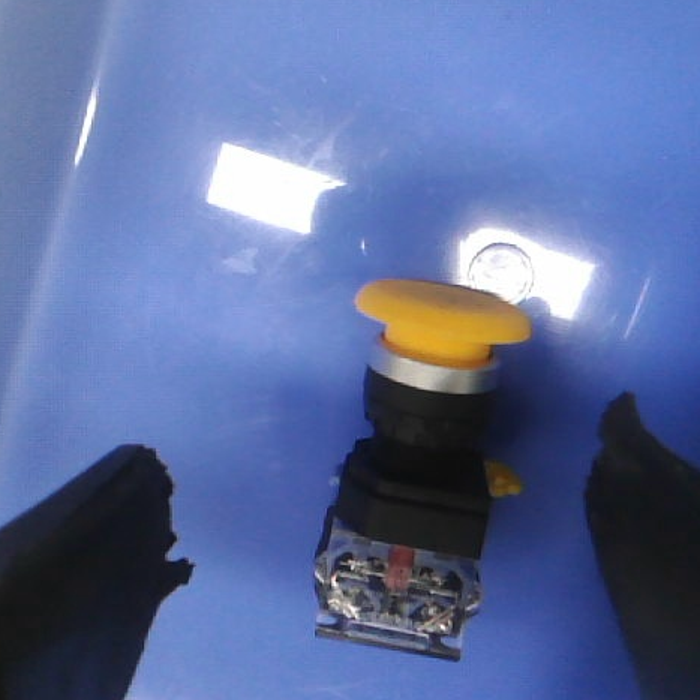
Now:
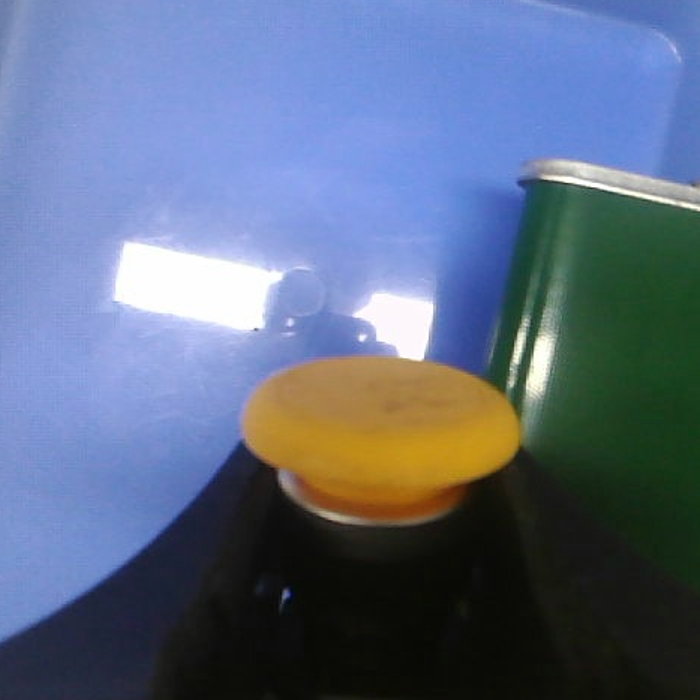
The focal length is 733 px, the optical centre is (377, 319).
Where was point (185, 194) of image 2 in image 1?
[358, 121]
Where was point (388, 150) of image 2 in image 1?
[650, 82]
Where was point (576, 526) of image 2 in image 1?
on the gripper
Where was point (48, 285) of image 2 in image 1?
[171, 227]
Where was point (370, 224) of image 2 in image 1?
[608, 186]
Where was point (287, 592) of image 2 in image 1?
moved
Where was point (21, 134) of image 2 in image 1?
[152, 18]
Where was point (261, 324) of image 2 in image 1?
hidden
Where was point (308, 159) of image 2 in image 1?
[532, 86]
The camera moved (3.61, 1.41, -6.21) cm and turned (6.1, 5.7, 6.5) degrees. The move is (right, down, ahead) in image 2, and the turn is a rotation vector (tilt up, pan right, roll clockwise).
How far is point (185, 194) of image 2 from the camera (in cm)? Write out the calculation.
Same point in image 1: (358, 121)
Lens distortion: small
Corrected for the turn = (358, 121) rotated by (-6.1, -5.7, -6.5) degrees = (268, 209)
Disparity in x = 268 - 185 = 83 px
Pixels from centre = 268 - 377 = -109 px
Depth = (focal length * move right - pixels from centre * move ahead) / disparity = (733 * 3.61 - (-109) * (-6.21)) / 83 = (2646.13 - 676.89) / 83 = 1969.24 / 83 = 23.7 cm
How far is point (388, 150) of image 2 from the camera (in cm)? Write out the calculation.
Same point in image 1: (650, 82)
Lens distortion: small
Corrected for the turn = (650, 82) rotated by (-6.1, -5.7, -6.5) degrees = (541, 148)
Disparity in x = 541 - 388 = 153 px
Pixels from centre = 541 - 377 = 164 px
Depth = (focal length * move right - pixels from centre * move ahead) / disparity = (733 * 3.61 - 164 * (-6.21)) / 153 = (2646.13 - (-1018.44)) / 153 = 3664.57 / 153 = 24.0 cm
